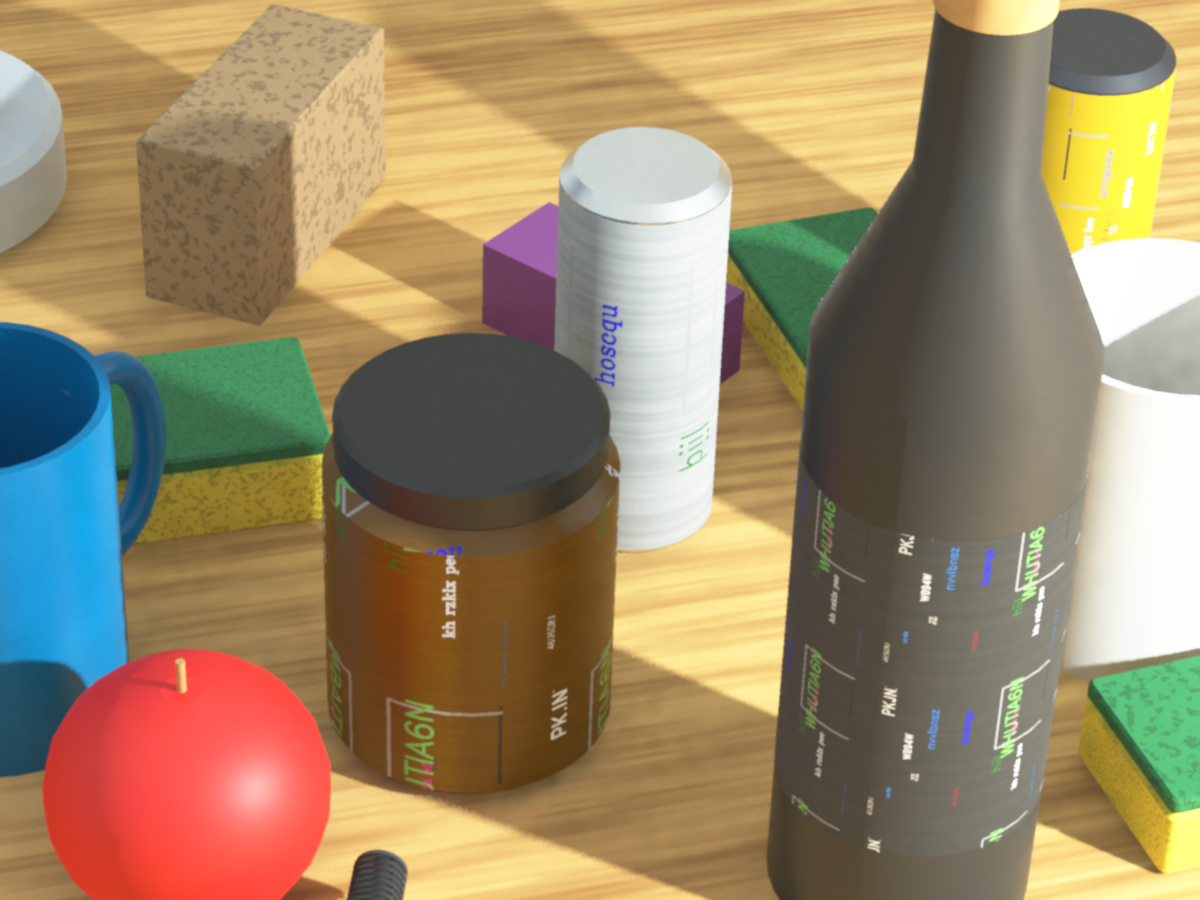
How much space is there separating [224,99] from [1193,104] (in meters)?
0.398

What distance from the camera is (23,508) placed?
92.6cm

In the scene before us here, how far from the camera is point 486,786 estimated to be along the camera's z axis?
3.188 ft

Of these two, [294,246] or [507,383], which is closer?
[507,383]

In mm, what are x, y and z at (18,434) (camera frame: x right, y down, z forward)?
(-175, -5, 997)

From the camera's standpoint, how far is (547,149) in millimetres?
1275

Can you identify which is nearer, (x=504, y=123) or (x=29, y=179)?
(x=29, y=179)

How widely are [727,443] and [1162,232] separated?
0.716 ft

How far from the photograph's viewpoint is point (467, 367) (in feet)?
3.144

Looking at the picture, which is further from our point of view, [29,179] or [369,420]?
[29,179]

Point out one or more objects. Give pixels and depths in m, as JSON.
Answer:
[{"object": "can", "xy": [648, 315], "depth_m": 1.015}, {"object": "jar", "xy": [470, 562], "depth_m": 0.921}]

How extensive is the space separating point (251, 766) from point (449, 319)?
31.9 centimetres

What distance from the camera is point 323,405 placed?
3.728 feet

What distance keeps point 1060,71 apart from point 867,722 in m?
0.280

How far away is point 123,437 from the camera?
41.83 inches

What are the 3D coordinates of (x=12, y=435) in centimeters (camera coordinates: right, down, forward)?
(-17.7, -0.4, 99.7)

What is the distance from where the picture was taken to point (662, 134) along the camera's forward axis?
3.374ft

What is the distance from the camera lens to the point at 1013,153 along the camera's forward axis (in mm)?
801
